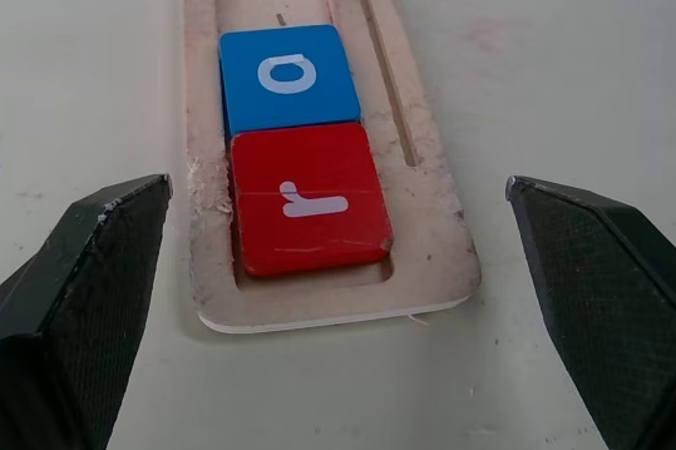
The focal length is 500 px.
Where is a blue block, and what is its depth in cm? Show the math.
Location: (285, 74)
Endpoints: (224, 85), (348, 69)
Size in pixels = sqrt((348 - 224)^2 + (85 - 69)^2) = 125 px
Actual size: about 2.9 cm
Depth = focal length * actual size / size in pixels = 500 * 2.9 / 125 = 11.6 cm
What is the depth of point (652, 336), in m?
0.06
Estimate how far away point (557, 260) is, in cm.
8.3
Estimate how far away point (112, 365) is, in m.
0.07
